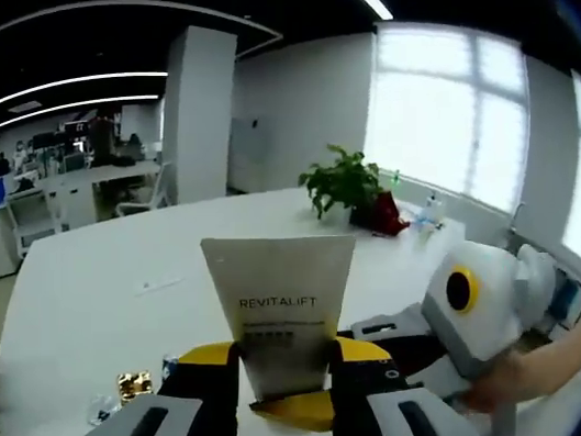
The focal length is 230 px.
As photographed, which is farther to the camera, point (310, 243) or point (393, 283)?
point (393, 283)

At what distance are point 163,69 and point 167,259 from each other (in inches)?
190.52

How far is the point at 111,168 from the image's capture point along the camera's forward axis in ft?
7.22

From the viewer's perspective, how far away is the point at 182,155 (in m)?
2.62

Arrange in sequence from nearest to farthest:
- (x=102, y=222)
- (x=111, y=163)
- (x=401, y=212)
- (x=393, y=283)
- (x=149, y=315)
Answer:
(x=149, y=315)
(x=393, y=283)
(x=102, y=222)
(x=401, y=212)
(x=111, y=163)

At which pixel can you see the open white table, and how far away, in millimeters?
(113,290), 450 millimeters

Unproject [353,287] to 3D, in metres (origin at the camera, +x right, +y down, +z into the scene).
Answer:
(0.179, 0.192, 0.620)

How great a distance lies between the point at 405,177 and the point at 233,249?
2504 mm

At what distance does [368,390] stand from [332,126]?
290.0 centimetres

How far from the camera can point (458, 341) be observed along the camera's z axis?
0.317 feet

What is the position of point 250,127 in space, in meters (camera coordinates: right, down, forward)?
(-0.596, -1.418, 3.426)

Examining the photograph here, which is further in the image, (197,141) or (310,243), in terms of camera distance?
(197,141)

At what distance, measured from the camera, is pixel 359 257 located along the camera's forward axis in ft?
2.61

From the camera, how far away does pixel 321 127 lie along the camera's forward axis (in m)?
2.77

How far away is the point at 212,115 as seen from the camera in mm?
2714

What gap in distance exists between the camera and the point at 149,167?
2.25 meters

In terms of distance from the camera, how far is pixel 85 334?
0.30 m

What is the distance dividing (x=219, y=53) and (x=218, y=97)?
64.5 centimetres

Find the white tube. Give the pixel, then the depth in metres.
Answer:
(278,301), 0.086 metres
